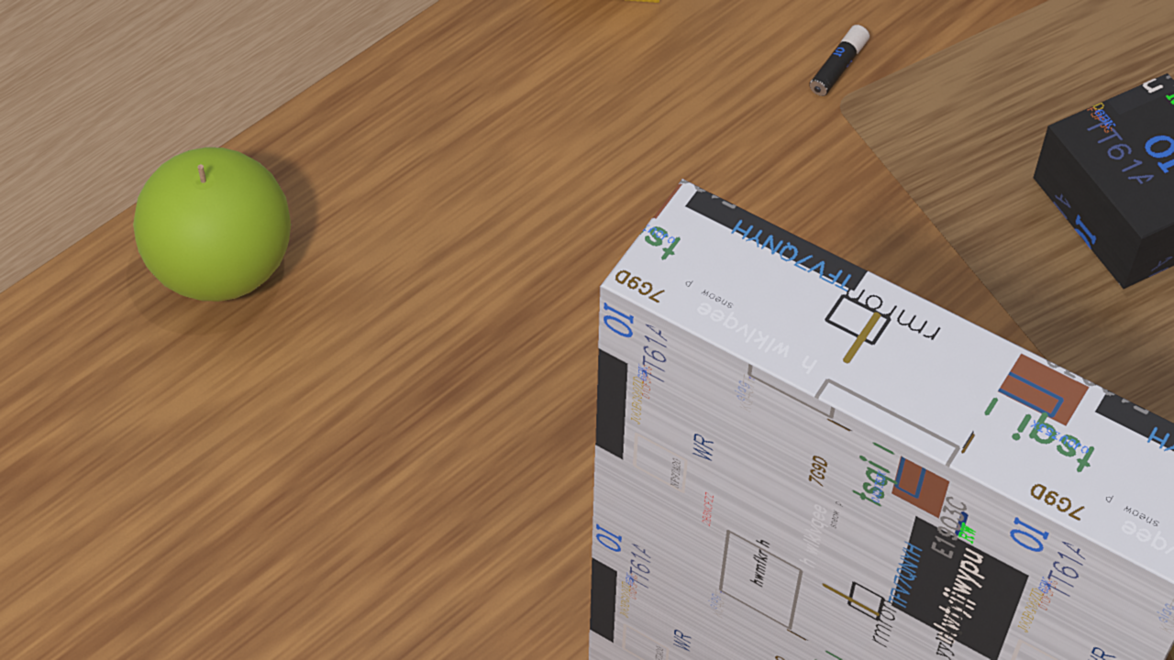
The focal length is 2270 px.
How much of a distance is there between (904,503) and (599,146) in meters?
0.43

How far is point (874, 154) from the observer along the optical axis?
3.657ft

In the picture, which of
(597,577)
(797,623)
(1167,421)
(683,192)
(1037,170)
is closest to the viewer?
(1167,421)

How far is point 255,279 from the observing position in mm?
1032

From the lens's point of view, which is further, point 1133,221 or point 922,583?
point 1133,221

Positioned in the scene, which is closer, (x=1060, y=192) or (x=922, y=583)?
(x=922, y=583)

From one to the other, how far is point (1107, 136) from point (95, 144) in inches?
43.09

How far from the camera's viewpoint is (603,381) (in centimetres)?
77.2

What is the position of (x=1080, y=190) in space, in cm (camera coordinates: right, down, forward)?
(23.2, -6.6, 106.9)

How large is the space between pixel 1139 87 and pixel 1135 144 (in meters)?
0.04

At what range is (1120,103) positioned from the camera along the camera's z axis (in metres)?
1.08

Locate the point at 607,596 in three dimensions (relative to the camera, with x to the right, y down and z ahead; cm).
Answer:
(0.8, 10.5, 89.8)

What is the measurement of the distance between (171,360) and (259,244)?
0.07 meters

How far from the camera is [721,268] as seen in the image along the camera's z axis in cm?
73.1

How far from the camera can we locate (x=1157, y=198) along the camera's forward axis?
104.8cm

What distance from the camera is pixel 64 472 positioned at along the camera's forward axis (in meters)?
1.01

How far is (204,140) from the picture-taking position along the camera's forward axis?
6.365ft
